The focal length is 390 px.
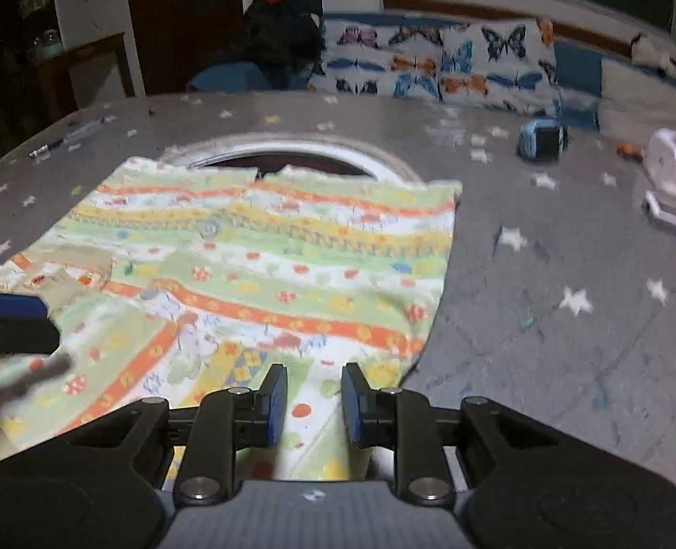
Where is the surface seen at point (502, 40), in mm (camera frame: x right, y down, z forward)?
(770, -1066, 1442)

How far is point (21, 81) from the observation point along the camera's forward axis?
1.622 meters

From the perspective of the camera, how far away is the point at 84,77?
2.286m

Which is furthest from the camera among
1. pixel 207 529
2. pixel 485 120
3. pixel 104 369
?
pixel 485 120

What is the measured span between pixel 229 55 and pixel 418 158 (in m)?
1.368

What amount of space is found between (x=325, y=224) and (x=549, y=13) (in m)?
2.521

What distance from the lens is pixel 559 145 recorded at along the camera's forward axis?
361 mm

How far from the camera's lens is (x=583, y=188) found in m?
0.325

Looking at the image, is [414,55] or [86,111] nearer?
[86,111]

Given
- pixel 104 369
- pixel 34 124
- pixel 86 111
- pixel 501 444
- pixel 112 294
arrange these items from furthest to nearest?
pixel 34 124 > pixel 86 111 > pixel 112 294 > pixel 104 369 > pixel 501 444

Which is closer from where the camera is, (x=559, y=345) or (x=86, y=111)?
(x=559, y=345)

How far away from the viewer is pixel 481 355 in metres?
0.188

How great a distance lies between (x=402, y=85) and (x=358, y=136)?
1.387 meters

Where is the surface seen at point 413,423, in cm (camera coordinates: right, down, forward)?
(1.7, 3.2, 7.9)

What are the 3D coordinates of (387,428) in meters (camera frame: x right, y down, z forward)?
(0.013, 0.038, 0.091)

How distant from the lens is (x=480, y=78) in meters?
1.523

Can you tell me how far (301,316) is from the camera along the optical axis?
0.209 metres

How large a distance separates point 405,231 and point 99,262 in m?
0.221

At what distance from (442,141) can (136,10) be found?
2.662 meters

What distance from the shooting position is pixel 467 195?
0.308m

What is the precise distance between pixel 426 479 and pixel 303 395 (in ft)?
0.351

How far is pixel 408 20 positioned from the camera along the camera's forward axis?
5.172 ft

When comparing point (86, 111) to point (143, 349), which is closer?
point (143, 349)
